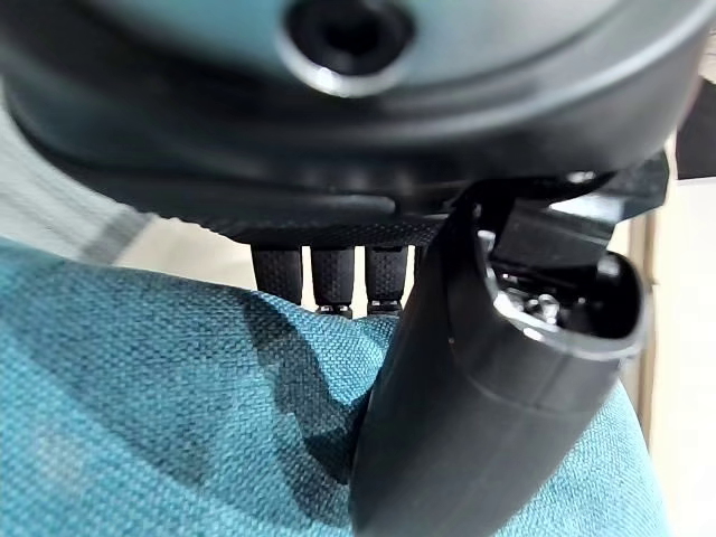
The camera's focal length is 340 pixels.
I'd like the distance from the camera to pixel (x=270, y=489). approximately 7.5 cm
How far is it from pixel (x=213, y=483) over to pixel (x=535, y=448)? approximately 6.4 cm
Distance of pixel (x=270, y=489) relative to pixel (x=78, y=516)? approximately 3.4 cm
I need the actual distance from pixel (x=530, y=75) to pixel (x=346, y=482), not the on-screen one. approximately 8.6 cm
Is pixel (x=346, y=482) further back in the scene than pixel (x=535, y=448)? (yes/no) yes
